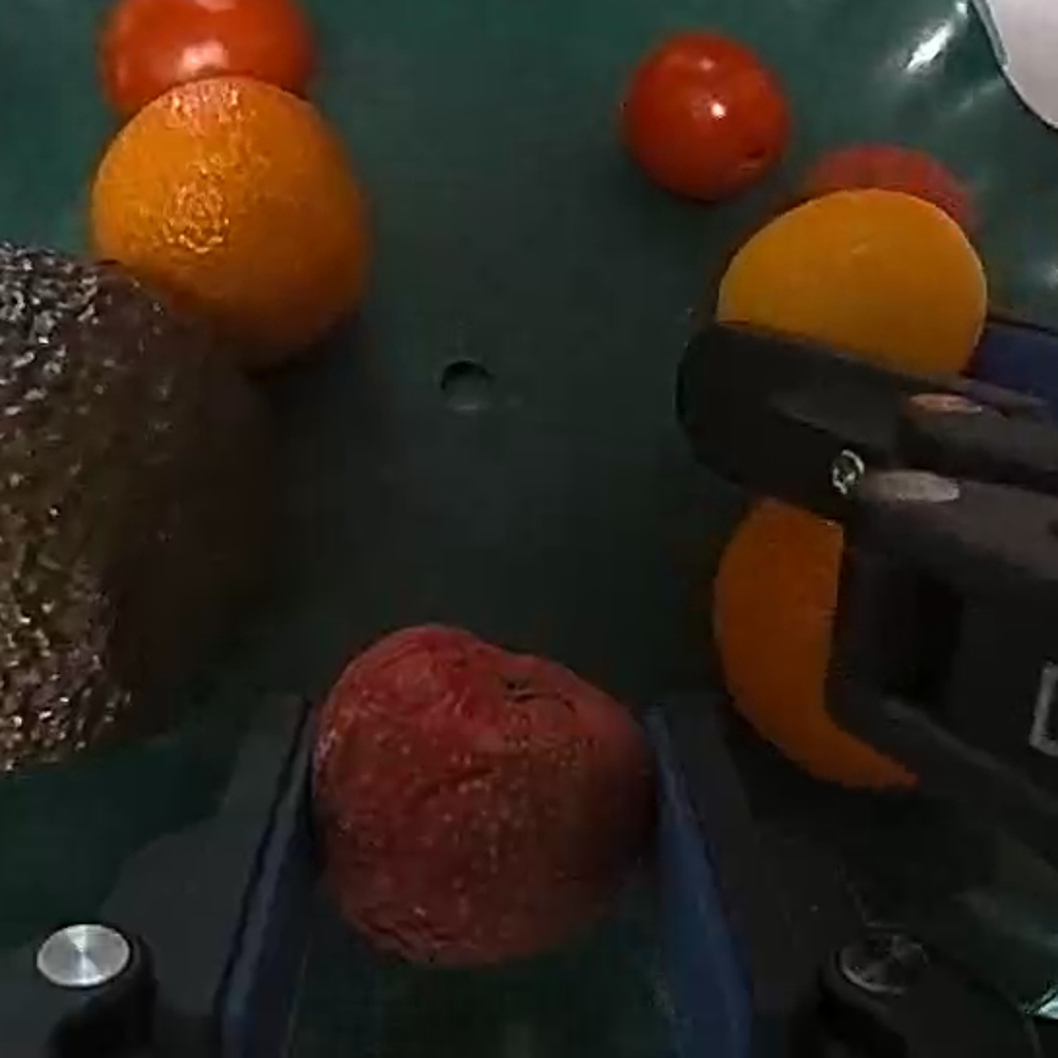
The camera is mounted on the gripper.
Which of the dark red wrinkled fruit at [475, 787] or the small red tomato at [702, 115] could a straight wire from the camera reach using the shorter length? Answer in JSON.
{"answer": "the dark red wrinkled fruit"}
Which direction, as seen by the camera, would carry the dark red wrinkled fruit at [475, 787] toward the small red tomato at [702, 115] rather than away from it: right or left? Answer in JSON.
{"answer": "right"}
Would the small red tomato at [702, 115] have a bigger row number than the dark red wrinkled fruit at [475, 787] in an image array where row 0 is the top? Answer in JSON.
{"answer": "no"}
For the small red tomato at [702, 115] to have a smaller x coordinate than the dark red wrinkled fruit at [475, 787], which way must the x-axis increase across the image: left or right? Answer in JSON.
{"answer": "left"}
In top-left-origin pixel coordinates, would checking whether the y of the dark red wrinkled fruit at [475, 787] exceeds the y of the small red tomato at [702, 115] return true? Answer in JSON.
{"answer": "yes"}
